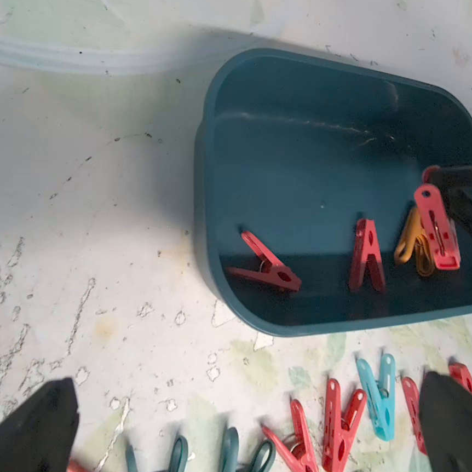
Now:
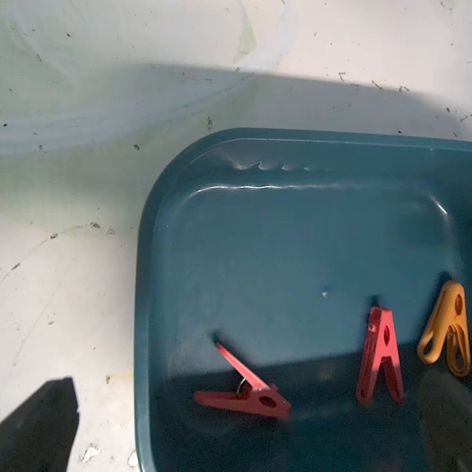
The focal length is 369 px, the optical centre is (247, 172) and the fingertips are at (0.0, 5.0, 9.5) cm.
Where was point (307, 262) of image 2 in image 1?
[309, 181]
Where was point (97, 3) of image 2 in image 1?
out of view
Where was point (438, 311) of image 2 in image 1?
[408, 227]
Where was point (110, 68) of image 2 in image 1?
[158, 21]
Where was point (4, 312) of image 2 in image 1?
[80, 193]
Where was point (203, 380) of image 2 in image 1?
[230, 260]
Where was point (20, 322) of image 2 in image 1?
[92, 202]
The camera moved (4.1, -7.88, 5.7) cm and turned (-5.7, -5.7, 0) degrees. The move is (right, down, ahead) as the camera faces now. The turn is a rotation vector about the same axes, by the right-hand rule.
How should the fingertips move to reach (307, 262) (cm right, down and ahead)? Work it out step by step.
Same point in image 1: (309, 181)
Lens distortion: small
Corrected for the turn = (309, 181) rotated by (5.7, 5.7, 0) degrees = (348, 144)
Shift in y = 144 − 262 = -118 px
Pixels from centre = 144 − 172 = -28 px
Depth = (focal length × move down − pixels from centre × move ahead) ÷ shift = (369 × (-7.88) − (-28) × 5.7) ÷ (-118) = (-2907.72 − (-159.6)) ÷ (-118) = -2748.12 ÷ (-118) = 23.3 cm
Right of the camera ≈ 3.8 cm
Down from the camera ≈ 5.3 cm
Offset = (right, down, depth) − fingertips = (3.8, 5.3, 23.3) − (0.0, 5.0, 9.5) = (3.8, 0.3, 13.8) cm
Between the fingers? no
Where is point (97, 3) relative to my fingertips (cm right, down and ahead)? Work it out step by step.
Same point in image 1: out of view, so can't triangulate
Depth by eye ≈ 22.2 cm
Right of the camera ≈ -9.0 cm
Down from the camera ≈ -9.5 cm
Offset = (right, down, depth) − fingertips = (-9.0, -9.5, 22.2) − (0.0, 5.0, 9.5) = (-9.0, -14.5, 12.7) cm
Between the fingers? no
